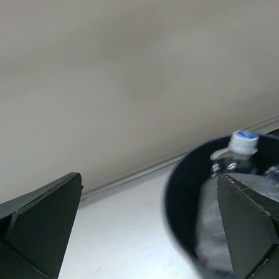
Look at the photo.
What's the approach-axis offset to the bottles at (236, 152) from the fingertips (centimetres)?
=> 11.2
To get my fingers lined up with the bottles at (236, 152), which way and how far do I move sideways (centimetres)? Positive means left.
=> -10.5
